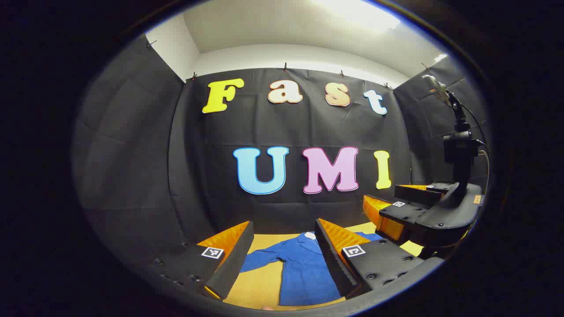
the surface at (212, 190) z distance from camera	81.6 centimetres.
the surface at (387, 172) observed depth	80.6 centimetres.
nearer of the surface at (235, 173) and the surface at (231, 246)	The surface at (231, 246).
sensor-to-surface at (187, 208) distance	73.6 centimetres.
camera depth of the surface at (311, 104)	84.0 centimetres.
